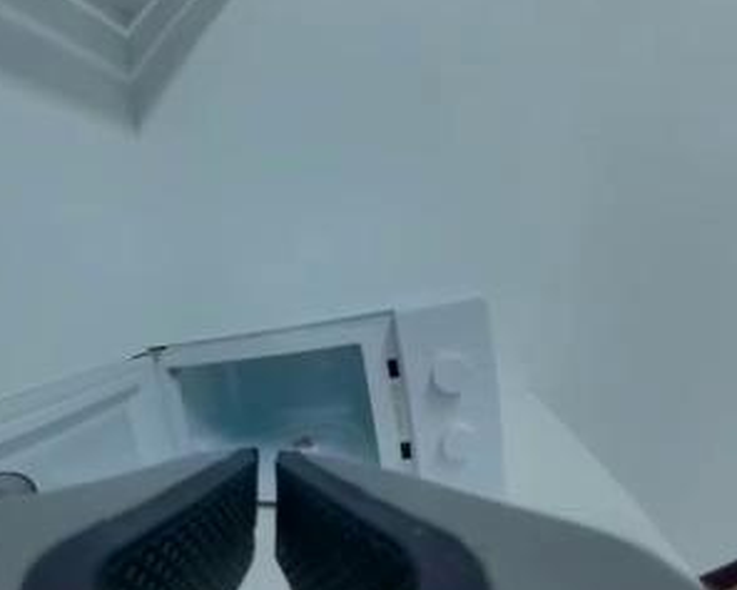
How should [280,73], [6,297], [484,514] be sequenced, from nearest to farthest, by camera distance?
[484,514] → [6,297] → [280,73]

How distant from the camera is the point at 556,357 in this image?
762mm

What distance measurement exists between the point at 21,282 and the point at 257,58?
28.92 inches

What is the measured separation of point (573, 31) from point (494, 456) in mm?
858

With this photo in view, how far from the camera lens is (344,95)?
772 millimetres

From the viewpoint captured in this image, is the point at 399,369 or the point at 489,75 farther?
the point at 489,75

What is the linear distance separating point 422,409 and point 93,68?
1.049 metres

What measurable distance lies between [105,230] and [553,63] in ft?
3.442

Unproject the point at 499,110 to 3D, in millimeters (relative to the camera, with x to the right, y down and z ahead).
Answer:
(283, -371, 740)

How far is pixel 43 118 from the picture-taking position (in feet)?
1.735

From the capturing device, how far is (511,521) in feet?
0.244

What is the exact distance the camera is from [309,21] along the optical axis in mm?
767

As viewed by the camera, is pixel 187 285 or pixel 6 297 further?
pixel 187 285

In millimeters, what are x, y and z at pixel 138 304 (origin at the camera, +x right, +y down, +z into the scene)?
(-535, 30, 771)

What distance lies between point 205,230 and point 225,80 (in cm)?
38.7

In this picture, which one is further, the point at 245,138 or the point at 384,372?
the point at 245,138

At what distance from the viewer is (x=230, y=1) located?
2.572ft

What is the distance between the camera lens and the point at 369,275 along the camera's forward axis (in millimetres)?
793

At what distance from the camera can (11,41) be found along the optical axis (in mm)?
436

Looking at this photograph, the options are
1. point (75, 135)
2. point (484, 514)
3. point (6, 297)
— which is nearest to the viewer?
point (484, 514)

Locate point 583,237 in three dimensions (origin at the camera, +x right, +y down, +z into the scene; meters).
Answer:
(0.436, -0.108, 0.741)

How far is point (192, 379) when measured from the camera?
1.831 feet

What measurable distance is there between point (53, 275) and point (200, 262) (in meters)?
0.349
